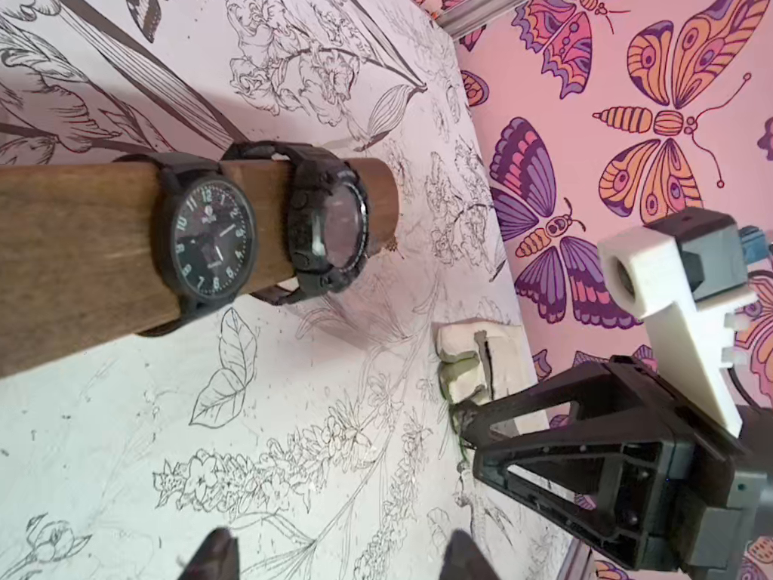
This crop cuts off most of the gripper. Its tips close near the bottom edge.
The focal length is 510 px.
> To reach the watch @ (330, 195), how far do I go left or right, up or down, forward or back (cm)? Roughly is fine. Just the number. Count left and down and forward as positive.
[+1, -2, +14]
